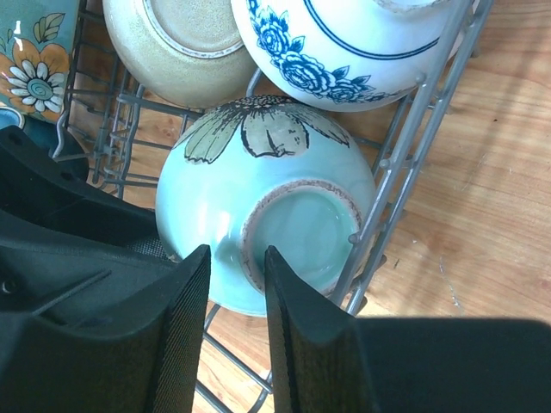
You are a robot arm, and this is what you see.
The forward distance from the fingertips along the gripper's axis to the bowl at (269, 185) is 18 mm.
With respect to the gripper tips, the lateral displacement of the bowl is 13 mm to the right.
